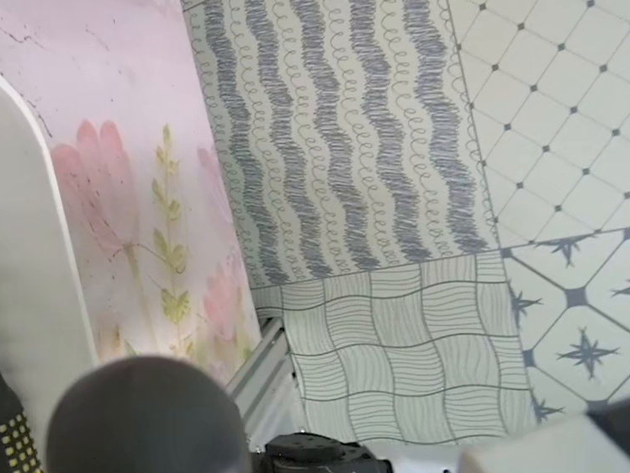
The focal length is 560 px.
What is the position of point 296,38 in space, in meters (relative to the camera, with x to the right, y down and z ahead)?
(-0.027, -0.225, 0.709)

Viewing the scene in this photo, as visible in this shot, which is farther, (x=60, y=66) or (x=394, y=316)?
(x=394, y=316)

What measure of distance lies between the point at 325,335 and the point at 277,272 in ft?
0.322

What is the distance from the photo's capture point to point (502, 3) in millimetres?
660

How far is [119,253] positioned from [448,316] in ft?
1.430

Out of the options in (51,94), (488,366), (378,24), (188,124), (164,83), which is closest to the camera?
(51,94)

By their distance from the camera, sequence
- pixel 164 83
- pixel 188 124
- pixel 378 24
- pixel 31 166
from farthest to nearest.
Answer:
1. pixel 378 24
2. pixel 188 124
3. pixel 164 83
4. pixel 31 166

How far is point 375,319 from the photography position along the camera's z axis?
75.8 cm

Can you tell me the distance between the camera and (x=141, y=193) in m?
0.477

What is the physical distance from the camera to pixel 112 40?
47.5cm

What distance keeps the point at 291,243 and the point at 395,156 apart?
0.162 meters

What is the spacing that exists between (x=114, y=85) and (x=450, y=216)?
0.413 meters

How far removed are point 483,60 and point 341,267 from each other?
264 mm

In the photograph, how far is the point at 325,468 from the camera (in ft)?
1.296

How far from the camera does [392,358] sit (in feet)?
2.505

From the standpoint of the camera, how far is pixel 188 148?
1.943ft

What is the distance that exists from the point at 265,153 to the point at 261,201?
0.195 feet

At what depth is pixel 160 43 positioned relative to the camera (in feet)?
1.870

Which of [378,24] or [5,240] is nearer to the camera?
[5,240]

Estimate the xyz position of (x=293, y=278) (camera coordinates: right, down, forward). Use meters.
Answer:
(-0.034, 0.051, 0.771)

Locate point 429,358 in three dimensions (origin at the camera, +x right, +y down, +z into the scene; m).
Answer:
(0.127, 0.138, 0.752)

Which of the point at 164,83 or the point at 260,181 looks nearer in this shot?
the point at 164,83

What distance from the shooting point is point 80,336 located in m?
0.269
